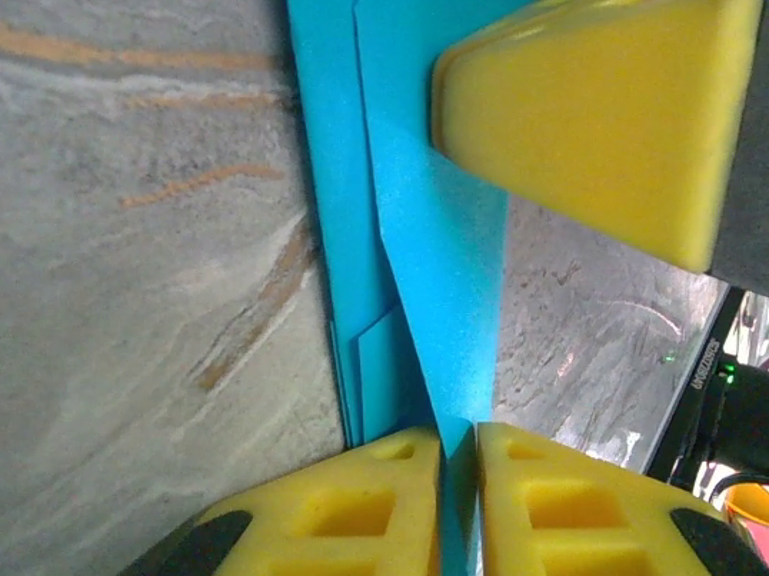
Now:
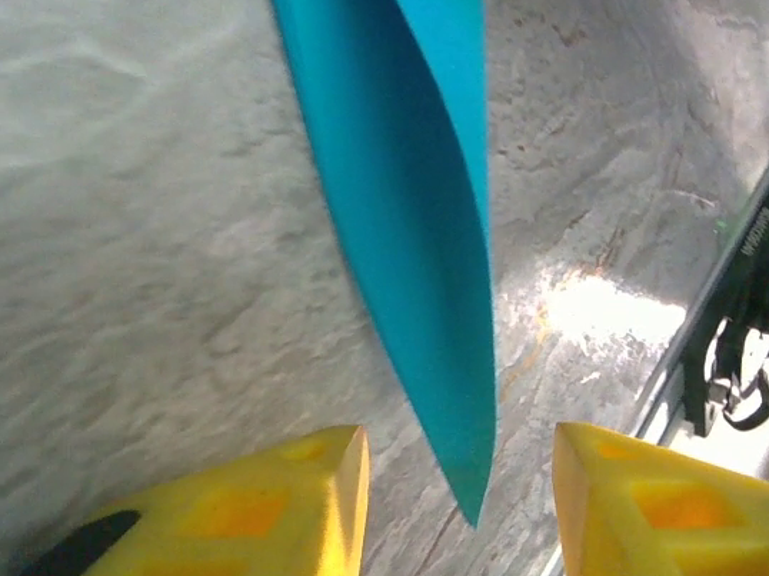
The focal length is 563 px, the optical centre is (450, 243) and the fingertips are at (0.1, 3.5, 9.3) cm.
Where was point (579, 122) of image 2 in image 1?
[567, 343]
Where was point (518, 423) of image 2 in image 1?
out of view
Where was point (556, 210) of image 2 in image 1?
[542, 429]
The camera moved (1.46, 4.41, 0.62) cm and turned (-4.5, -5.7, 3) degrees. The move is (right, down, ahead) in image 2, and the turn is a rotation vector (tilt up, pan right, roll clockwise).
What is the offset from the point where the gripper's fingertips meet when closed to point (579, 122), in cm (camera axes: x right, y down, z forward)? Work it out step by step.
In image 1: (567, 343)
Lens distortion: small
Without the rotation = (567, 343) rotated by (4.5, 5.7, -3) degrees = (629, 292)
Parallax in y = 292 − 122 = 170 px
Pixels from centre = 292 − 243 = 49 px
Depth = (focal length × move down − pixels from centre × move ahead) ÷ parallax = (563 × 4.41 − 49 × 0.62) ÷ 170 = (2482.83 − 30.38) ÷ 170 = 2452.45 ÷ 170 = 14.4 cm
Right of the camera = (x − centre x) × depth ÷ focal length = (579 − 450) × 14.4 ÷ 563 = 3.3 cm
Down from the camera = (y − centre y) × depth ÷ focal length = (122 − 243) × 14.4 ÷ 563 = -3.1 cm
From the fingertips = (right, down, depth) − fingertips = (3.3, -3.1, 14.4) − (0.1, 3.5, 9.3) = (3.2, -6.6, 5.1) cm
Between the fingers? no
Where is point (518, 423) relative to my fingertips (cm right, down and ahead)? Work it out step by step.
In image 1: out of view, so can't triangulate
Depth ≈ 14.9 cm
Right of the camera = (x − centre x) × depth ÷ focal length = (518 − 450) × 14.9 ÷ 563 = 1.8 cm
Down from the camera = (y − centre y) × depth ÷ focal length = (423 − 243) × 14.9 ÷ 563 = 4.8 cm
From the fingertips = (right, down, depth) − fingertips = (1.8, 4.8, 14.9) − (0.1, 3.5, 9.3) = (1.7, 1.3, 5.6) cm
Between the fingers? no
